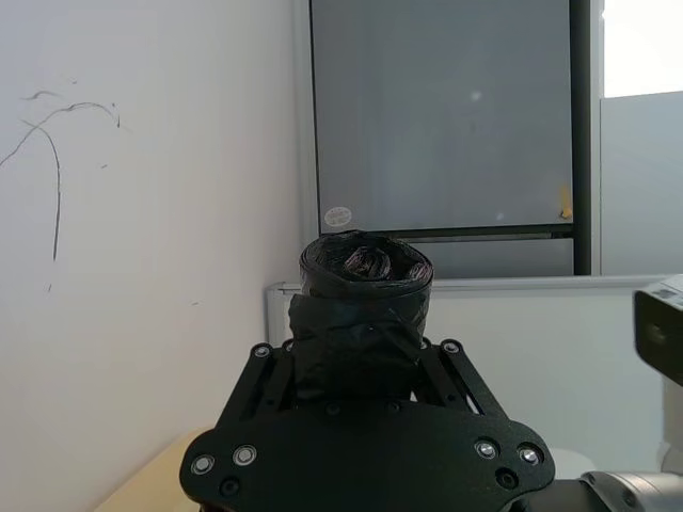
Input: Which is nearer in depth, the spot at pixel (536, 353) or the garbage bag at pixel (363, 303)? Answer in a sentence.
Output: Between the garbage bag at pixel (363, 303) and the spot at pixel (536, 353), the nearer to the camera turns out to be the garbage bag at pixel (363, 303).
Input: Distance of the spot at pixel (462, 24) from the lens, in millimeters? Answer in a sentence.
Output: The estimated depth of the spot at pixel (462, 24) from the camera is 930mm.
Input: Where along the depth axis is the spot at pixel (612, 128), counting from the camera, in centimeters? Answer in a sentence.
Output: In this image, the depth of the spot at pixel (612, 128) is roughly 87.8cm.
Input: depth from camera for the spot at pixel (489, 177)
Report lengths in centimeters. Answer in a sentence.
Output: From the lens, the spot at pixel (489, 177) is about 94.8cm away.
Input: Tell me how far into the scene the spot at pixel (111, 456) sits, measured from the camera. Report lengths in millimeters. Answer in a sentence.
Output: From where the picture was taken, the spot at pixel (111, 456) is about 384mm away.
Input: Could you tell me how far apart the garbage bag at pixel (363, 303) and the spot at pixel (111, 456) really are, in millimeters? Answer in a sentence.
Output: The actual distance between the garbage bag at pixel (363, 303) and the spot at pixel (111, 456) is close to 377mm.
